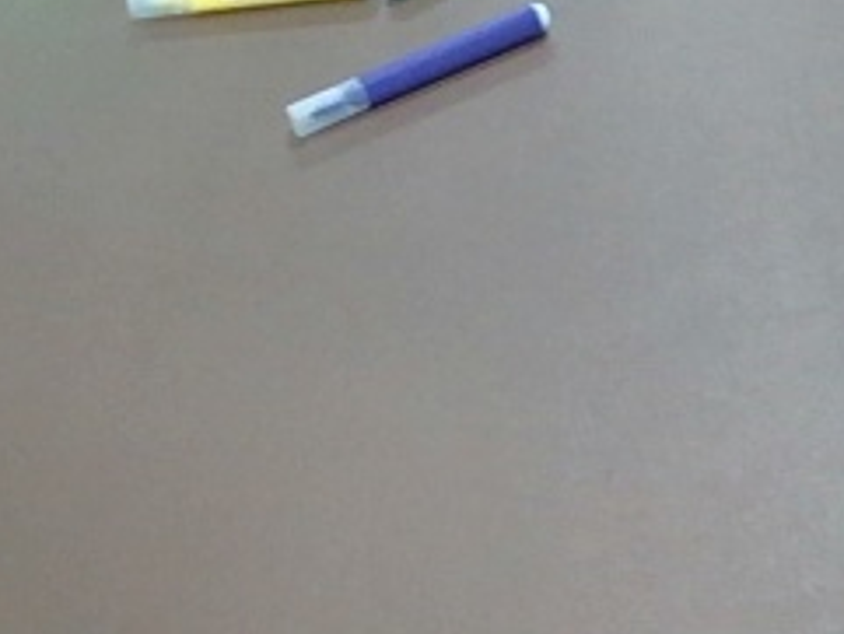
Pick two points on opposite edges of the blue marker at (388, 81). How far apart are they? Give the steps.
Physical size: about 13.1 cm
Edge pixels: (293, 121), (548, 15)
Size in the image = sqrt((548 - 293)^2 + (121 - 15)^2) = 276 px
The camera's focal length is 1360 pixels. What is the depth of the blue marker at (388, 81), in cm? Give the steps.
Depth = focal length * physical size / size in the image = 1360 * 13.1 / 276 = 64.6 cm
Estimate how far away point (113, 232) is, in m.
0.588
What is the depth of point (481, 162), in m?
0.587
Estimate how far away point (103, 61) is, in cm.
69.9
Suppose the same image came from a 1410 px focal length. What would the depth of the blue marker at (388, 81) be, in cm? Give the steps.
Depth = focal length * physical size / size in the image = 1410 * 13.1 / 276 = 66.9 cm
